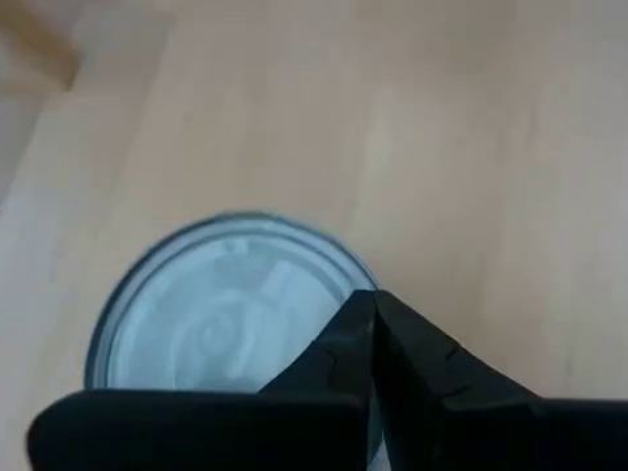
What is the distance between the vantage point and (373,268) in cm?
13.2

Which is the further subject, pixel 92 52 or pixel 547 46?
pixel 92 52

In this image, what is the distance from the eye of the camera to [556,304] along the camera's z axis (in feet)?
0.398

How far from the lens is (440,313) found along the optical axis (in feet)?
0.412

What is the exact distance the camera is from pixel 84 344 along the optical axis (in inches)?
5.47

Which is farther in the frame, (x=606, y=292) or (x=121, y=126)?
(x=121, y=126)

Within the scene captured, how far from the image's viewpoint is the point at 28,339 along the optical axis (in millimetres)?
142

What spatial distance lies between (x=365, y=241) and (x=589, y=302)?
6.7 centimetres

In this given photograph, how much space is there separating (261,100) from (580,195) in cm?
11.0

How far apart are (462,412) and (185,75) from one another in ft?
0.493

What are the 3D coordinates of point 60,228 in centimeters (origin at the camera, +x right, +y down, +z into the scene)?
(-8.9, -0.3, 15.1)

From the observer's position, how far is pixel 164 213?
0.146 metres

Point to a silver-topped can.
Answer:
(228, 308)

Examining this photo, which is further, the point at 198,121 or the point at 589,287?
the point at 198,121

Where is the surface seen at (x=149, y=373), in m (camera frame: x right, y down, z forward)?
(-0.044, 0.037, 0.113)

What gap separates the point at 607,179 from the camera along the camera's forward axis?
12.8 cm

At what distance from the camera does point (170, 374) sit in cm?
11.2

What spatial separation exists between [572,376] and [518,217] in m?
0.048
